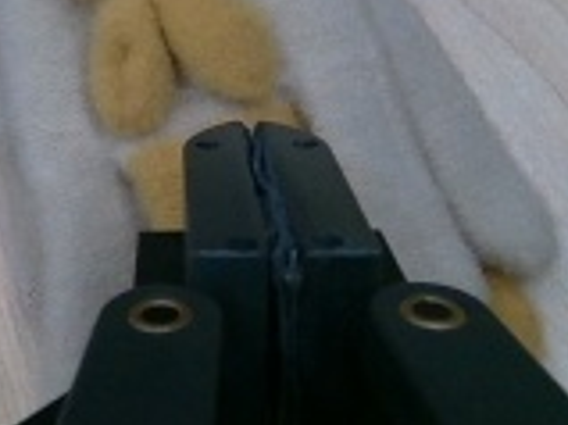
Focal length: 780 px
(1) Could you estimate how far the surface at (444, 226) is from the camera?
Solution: About 5.2 in.
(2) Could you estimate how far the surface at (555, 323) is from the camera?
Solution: About 6.3 in.
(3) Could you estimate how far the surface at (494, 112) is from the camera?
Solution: About 6.8 in.
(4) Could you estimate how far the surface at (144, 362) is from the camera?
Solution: About 2.5 in.
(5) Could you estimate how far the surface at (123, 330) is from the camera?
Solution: About 2.7 in.
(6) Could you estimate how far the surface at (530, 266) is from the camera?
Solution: About 6.3 in.
